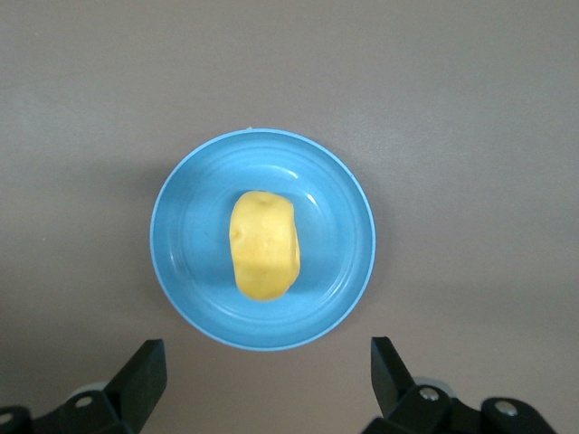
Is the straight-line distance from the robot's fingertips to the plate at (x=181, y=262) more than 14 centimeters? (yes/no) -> Yes
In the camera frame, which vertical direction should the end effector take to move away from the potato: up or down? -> Down
